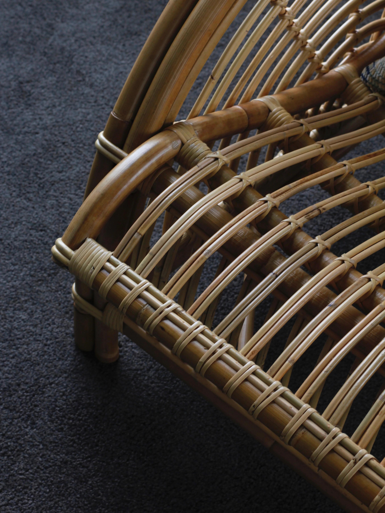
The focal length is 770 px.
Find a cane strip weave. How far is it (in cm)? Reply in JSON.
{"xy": [266, 398], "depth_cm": 96.2}
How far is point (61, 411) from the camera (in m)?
1.330
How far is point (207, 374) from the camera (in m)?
0.988
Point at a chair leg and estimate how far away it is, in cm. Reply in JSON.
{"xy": [83, 321], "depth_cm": 130.0}
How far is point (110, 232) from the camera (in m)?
1.164
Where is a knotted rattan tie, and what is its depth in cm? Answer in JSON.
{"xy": [101, 316], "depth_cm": 112.9}
